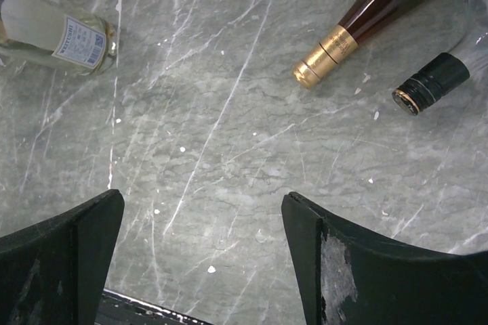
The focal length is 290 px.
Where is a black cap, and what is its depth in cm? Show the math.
Position in the image: (444, 74)
Edge pixels: (419, 70), (440, 97)
Span in pixels = sqrt((440 - 419)^2 + (97 - 70)^2) = 34 px
Actual span: about 2.8 cm
Depth = focal length * actual span / span in pixels = 290 * 2.8 / 34 = 23.9 cm
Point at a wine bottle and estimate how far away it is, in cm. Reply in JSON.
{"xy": [370, 15], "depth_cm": 26.3}
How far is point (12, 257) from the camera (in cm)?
6.8
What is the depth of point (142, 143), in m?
0.408
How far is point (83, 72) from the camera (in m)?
0.415
